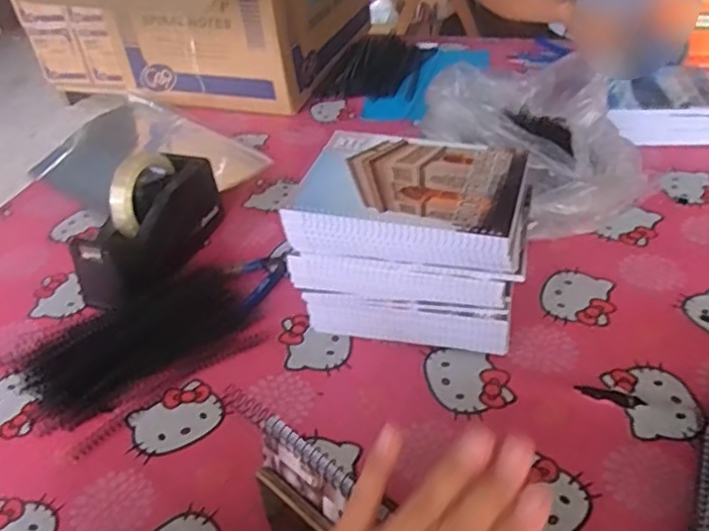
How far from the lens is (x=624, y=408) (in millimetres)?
542

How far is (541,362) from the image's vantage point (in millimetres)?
590

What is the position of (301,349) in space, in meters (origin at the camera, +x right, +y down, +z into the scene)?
(-0.054, 0.086, 0.631)

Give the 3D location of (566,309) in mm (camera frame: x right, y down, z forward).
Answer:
(222, 46, 643)

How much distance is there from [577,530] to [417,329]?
0.740 ft

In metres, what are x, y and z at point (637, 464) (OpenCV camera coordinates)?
(0.230, 0.161, 0.500)

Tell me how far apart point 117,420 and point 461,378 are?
32.5 cm

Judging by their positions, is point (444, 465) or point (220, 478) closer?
point (444, 465)

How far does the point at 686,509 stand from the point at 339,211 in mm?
357

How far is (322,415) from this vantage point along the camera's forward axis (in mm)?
565

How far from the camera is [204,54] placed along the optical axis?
104.7 centimetres

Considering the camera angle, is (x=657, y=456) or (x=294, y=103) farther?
(x=294, y=103)

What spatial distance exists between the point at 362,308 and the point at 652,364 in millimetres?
278

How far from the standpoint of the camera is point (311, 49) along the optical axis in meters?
1.107

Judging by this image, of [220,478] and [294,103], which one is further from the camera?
[294,103]

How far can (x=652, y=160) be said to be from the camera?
2.785ft

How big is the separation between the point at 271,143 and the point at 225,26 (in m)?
0.199

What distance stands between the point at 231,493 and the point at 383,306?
21.9cm

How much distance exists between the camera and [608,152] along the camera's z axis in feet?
2.405

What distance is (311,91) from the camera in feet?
3.628

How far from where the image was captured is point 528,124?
81.4cm

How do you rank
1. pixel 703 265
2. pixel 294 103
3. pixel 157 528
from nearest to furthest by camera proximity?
1. pixel 157 528
2. pixel 703 265
3. pixel 294 103

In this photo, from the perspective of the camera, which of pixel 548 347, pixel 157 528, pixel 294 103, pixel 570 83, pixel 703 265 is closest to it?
pixel 157 528
